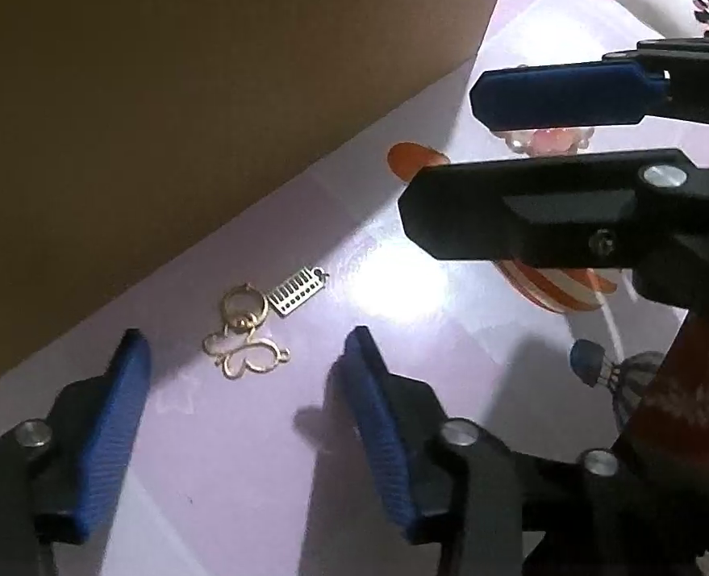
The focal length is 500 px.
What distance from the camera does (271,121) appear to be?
119 millimetres

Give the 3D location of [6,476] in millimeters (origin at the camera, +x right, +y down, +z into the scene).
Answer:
(-52, 32, 60)

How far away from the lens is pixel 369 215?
0.16 metres

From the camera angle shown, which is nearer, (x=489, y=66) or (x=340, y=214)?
(x=340, y=214)

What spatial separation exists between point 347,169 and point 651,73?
103 millimetres

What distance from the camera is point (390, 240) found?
15.4 cm

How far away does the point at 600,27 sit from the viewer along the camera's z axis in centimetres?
22.7

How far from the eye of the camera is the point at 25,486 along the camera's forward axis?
6.0cm

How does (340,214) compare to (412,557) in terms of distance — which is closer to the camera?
(412,557)

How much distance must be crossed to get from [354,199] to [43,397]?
0.364ft

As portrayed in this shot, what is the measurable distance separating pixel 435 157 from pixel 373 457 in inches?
4.48

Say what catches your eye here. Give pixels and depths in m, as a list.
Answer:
- glossy bench (394, 287): 0.147 m

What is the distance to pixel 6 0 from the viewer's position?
4.4 centimetres

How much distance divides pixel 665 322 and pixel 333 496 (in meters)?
0.13

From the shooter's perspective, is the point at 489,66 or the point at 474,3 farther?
the point at 489,66

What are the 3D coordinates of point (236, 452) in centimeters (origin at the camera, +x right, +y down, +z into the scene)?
(-2.8, 4.2, 11.8)

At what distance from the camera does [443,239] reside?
94 mm

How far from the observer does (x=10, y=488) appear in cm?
5.8
